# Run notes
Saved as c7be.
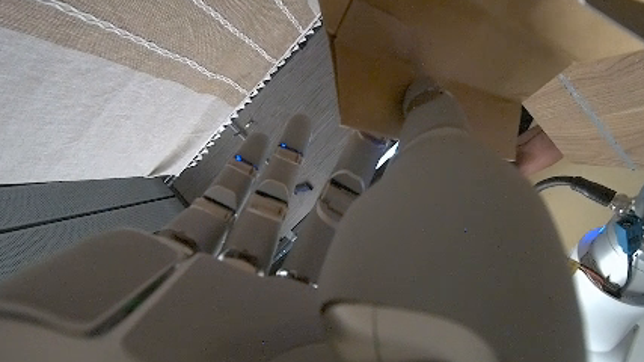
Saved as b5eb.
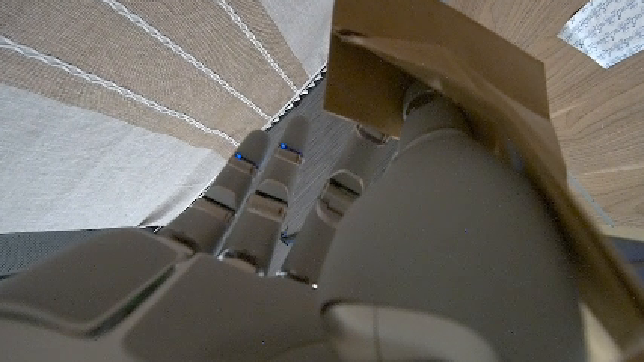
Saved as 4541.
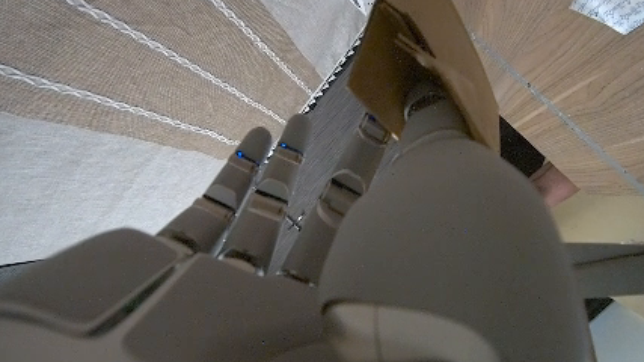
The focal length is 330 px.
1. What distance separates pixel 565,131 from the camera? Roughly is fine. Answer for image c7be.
About 66 cm from the camera.
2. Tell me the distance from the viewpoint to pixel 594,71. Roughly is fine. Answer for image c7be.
Approximately 46 cm.
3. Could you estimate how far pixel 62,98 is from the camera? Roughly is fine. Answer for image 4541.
The depth is 47 cm.
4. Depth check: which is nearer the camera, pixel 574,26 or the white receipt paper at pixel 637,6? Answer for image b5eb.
I'd say the white receipt paper at pixel 637,6.
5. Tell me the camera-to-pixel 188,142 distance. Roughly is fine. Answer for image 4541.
The camera is 70 cm from pixel 188,142.
